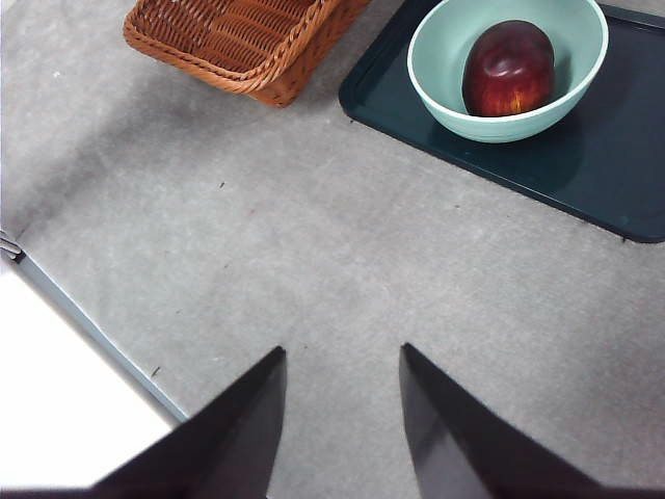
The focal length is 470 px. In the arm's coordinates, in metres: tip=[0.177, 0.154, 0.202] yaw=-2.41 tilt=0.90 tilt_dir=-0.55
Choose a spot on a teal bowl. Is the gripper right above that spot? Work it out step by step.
Teal bowl: pixel (442, 57)
Where the gripper would land: (443, 435)
Gap right in the picture ≈ 0.029 m
Gap up in the picture ≈ 0.254 m
Picture right, in the arm's axes = (cos(yaw), sin(yaw)) = (cos(-2.41), sin(-2.41)) = (-0.744, -0.668)
Picture up, in the arm's axes = (-sin(yaw), cos(yaw)) = (0.668, -0.744)
Move = gap right × picture right + gap up × picture up = 0.029 × (-0.744, -0.668) + 0.254 × (0.668, -0.744) = (0.148, -0.208) m
Target = tip + move = (0.177, 0.154) + (0.148, -0.208) = (0.325, -0.054) m
Distance to move = √(0.148² + (-0.208)²) = 0.255 m
Lined up (within 0.02 m)? 0.255 ≥ 0.02, so no
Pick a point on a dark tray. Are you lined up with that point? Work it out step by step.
Dark tray: pixel (586, 172)
Where the gripper would land: (443, 435)
Gap right in the picture ≈ 0.108 m
Gap up in the picture ≈ 0.157 m
Picture right, in the arm's axes = (cos(yaw), sin(yaw)) = (cos(-2.41), sin(-2.41)) = (-0.744, -0.668)
Picture up, in the arm's axes = (-sin(yaw), cos(yaw)) = (0.668, -0.744)
Move = gap right × picture right + gap up × picture up = 0.108 × (-0.744, -0.668) + 0.157 × (0.668, -0.744) = (0.025, -0.189) m
Target = tip + move = (0.177, 0.154) + (0.025, -0.189) = (0.202, -0.035) m
Distance to move = √(0.025² + (-0.189)²) = 0.191 m
Lined up (within 0.02 m)? 0.191 ≥ 0.02, so no
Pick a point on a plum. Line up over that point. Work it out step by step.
Plum: pixel (509, 70)
Where the gripper would land: (443, 435)
Gap right in the picture ≈ 0.068 m
Gap up in the picture ≈ 0.203 m
Picture right, in the arm's axes = (cos(yaw), sin(yaw)) = (cos(-2.41), sin(-2.41)) = (-0.744, -0.668)
Picture up, in the arm's axes = (-sin(yaw), cos(yaw)) = (0.668, -0.744)
Move = gap right × picture right + gap up × picture up = 0.068 × (-0.744, -0.668) + 0.203 × (0.668, -0.744) = (0.085, -0.196) m
Target = tip + move = (0.177, 0.154) + (0.085, -0.196) = (0.262, -0.042) m
Distance to move = √(0.085² + (-0.196)²) = 0.214 m
Already lined up (within 0.02 m)? 0.214 ≥ 0.02, so no
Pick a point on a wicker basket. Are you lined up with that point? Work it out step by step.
Wicker basket: pixel (250, 42)
Where the gripper would land: (443, 435)
Gap right in the picture ≈ -0.144 m
Gap up in the picture ≈ 0.350 m
Picture right, in the arm's axes = (cos(yaw), sin(yaw)) = (cos(-2.41), sin(-2.41)) = (-0.744, -0.668)
Picture up, in the arm's axes = (-sin(yaw), cos(yaw)) = (0.668, -0.744)
Move = gap right × picture right + gap up × picture up = -0.144 × (-0.744, -0.668) + 0.350 × (0.668, -0.744) = (0.341, -0.164) m
Target = tip + move = (0.177, 0.154) + (0.341, -0.164) = (0.518, -0.010) m
Distance to move = √(0.341² + (-0.164)²) = 0.378 m
Lined up (within 0.02 m)? 0.378 ≥ 0.02, so no
